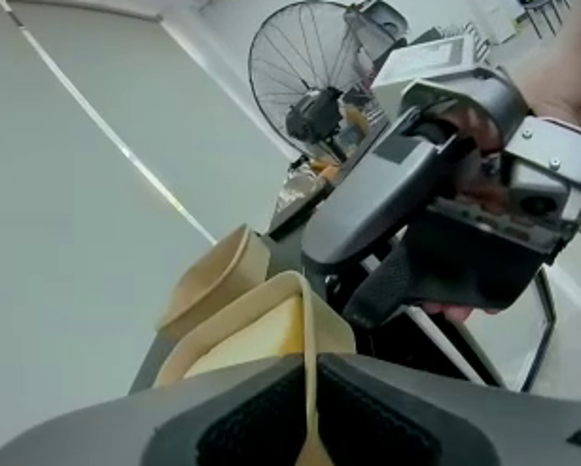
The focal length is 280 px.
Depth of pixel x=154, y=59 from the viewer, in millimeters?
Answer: I'd estimate 1726 millimeters.
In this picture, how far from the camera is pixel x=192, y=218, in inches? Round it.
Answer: 51 inches or so.
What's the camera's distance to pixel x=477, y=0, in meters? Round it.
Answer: It's 2.53 meters away.
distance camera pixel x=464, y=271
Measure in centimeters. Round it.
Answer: 16 centimeters or so.
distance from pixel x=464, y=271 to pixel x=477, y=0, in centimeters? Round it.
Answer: Best guess: 443 centimeters.
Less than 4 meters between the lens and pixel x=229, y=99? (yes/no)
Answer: Yes
